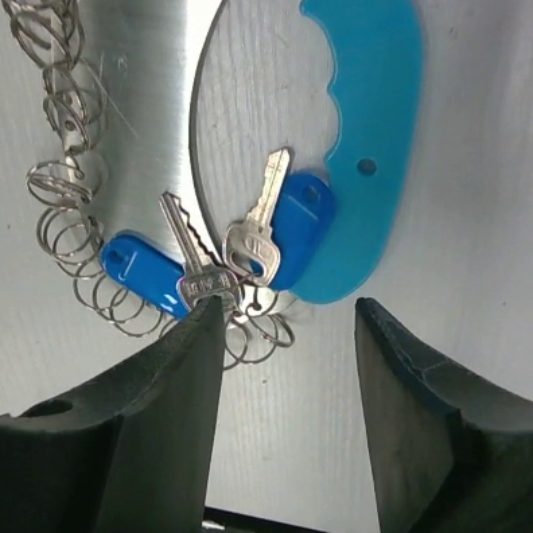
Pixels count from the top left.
Would the test x < width / 2 evaluate to true for the light-blue oblong handle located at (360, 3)?
Answer: No.
Hit the light-blue oblong handle sideways toward the farthest side edge of the frame. Which way is that, right or left?
Answer: Left.
